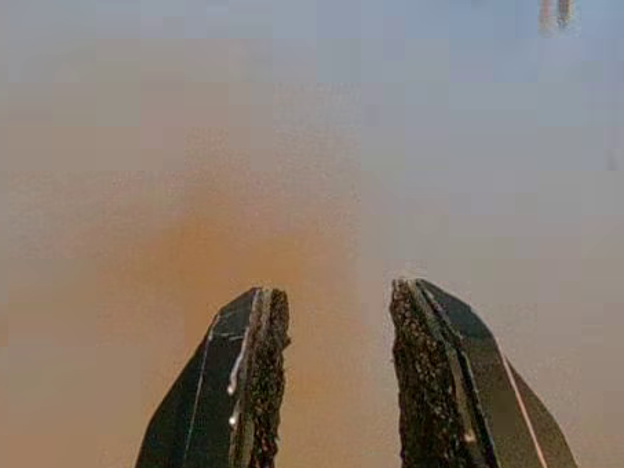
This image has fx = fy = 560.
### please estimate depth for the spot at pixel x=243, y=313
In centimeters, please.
approx. 9.4 cm

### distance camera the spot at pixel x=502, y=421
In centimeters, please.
approx. 7.3 cm

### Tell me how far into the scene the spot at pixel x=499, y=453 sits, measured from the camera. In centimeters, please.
approx. 6.9 cm

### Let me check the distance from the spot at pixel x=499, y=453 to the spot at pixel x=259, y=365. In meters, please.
approx. 0.036 m

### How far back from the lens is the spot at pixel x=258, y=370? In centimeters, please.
approx. 8.6 cm

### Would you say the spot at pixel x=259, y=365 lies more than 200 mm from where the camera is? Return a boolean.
false

